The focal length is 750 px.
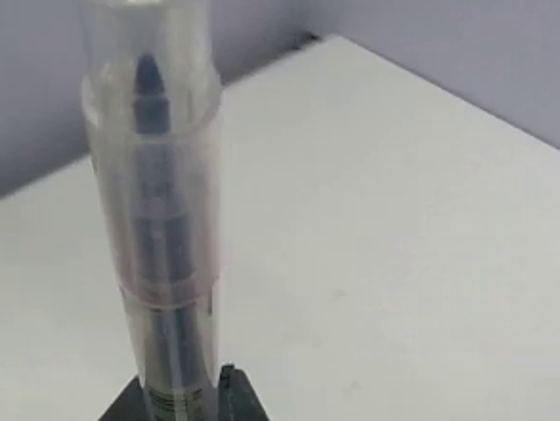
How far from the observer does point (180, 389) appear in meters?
0.113

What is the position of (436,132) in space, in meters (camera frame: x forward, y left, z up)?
(0.727, -0.145, 0.071)

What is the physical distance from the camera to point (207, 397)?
11.6 centimetres

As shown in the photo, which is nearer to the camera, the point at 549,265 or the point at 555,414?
the point at 555,414

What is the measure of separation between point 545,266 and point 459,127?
18.8cm

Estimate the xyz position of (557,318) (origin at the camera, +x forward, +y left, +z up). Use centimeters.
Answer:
(55.4, -20.0, -7.9)

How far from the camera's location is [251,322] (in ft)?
1.856

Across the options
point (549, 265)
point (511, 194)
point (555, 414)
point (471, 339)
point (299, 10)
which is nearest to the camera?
point (555, 414)

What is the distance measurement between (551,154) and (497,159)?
48 mm

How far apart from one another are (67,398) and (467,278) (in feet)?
1.032

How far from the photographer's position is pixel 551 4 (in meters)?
0.637

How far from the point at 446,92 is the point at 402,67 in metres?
0.061

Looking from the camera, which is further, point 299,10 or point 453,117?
point 299,10

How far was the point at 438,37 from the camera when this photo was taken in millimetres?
750

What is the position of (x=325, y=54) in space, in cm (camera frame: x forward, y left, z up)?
(84.6, -4.8, 16.8)

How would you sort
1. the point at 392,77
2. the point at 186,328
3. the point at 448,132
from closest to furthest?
the point at 186,328 → the point at 448,132 → the point at 392,77

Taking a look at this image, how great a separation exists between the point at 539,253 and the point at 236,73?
1.389 ft

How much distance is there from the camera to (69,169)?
0.722 metres

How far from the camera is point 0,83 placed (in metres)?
0.693

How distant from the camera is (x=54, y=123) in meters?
0.753

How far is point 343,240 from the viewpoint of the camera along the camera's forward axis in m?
0.627

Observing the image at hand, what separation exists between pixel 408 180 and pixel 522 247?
11.9cm

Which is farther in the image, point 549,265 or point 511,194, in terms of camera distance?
point 511,194
